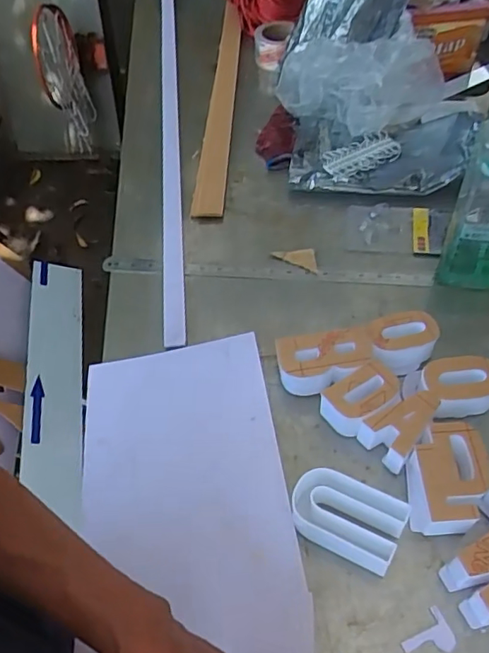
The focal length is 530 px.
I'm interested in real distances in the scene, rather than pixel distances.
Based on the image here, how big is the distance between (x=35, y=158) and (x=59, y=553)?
2.216 metres

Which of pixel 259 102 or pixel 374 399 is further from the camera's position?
pixel 259 102

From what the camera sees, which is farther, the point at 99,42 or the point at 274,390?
the point at 99,42

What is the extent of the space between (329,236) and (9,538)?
0.611m

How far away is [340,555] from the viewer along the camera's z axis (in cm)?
50.3

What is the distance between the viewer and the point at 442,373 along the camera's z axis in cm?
58.5

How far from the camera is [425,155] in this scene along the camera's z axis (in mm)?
919

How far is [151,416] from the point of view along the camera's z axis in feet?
2.000

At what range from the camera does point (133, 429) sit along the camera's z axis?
1.970 ft

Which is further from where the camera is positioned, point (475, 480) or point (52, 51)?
point (52, 51)

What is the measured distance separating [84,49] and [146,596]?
2.056 metres

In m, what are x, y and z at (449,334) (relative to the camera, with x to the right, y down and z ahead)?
(0.309, 0.014, 0.777)

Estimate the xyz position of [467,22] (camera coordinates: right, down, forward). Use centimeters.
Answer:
(41.3, -55.2, 101.7)

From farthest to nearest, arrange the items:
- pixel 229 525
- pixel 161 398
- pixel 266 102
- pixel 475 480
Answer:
pixel 266 102 → pixel 161 398 → pixel 229 525 → pixel 475 480

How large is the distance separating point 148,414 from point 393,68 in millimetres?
651

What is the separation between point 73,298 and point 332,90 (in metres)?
1.155

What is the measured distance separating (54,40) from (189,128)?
90.3cm

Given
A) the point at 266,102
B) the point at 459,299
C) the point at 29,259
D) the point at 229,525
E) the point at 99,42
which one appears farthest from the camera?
the point at 99,42

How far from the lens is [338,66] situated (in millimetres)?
885

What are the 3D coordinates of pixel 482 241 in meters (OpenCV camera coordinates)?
(0.300, -0.104, 0.661)

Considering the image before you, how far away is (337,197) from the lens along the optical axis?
0.856 meters

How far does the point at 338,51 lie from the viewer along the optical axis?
880 millimetres

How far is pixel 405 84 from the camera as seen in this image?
88.3cm
